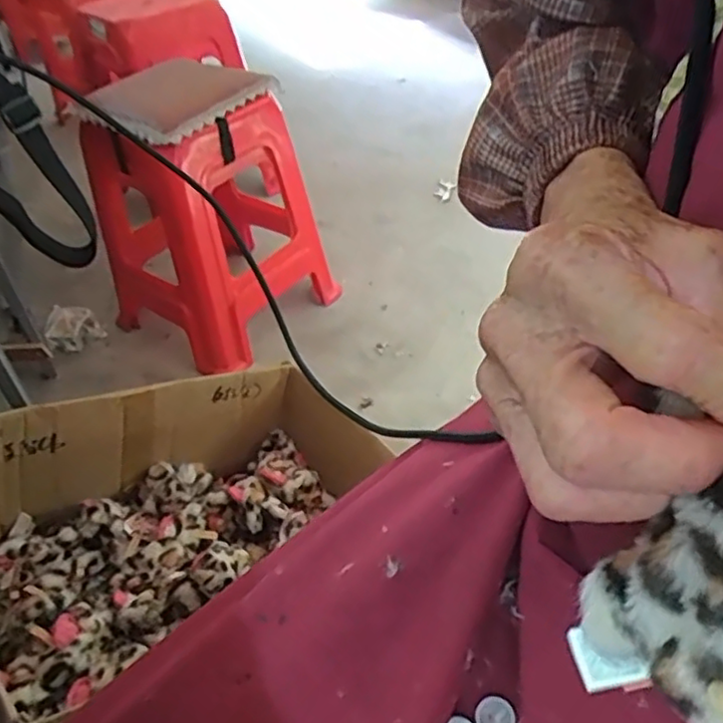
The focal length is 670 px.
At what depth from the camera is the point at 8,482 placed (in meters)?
0.843

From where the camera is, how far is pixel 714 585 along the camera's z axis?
15.6 cm

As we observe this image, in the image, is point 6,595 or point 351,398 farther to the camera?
point 351,398

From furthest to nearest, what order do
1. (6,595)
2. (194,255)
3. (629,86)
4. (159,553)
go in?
(194,255) > (159,553) > (6,595) > (629,86)

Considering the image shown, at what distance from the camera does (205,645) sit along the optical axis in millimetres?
314

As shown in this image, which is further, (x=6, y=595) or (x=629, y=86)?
(x=6, y=595)

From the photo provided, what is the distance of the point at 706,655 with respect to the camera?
0.159 m

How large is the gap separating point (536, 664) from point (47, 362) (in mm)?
1348

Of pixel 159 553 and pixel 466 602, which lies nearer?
pixel 466 602

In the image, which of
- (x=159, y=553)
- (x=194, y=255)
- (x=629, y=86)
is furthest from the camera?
(x=194, y=255)

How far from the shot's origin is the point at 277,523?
91.6 cm

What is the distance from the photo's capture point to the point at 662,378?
0.152 metres

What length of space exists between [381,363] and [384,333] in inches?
3.64

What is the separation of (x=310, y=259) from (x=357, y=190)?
54.4 centimetres

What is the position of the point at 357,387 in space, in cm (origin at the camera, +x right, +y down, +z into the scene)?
(-0.9, 5.2, 132.4)

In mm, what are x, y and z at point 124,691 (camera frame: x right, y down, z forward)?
(-110, 153, 313)

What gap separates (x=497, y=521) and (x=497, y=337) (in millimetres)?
143

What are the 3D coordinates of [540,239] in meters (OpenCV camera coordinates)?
(0.049, -0.033, 0.184)

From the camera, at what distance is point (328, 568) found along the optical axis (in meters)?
0.324

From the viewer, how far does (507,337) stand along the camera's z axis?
0.187 meters

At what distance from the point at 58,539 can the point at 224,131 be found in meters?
0.741

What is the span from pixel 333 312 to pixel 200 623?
47.19 inches

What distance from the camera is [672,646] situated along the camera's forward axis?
17.3cm
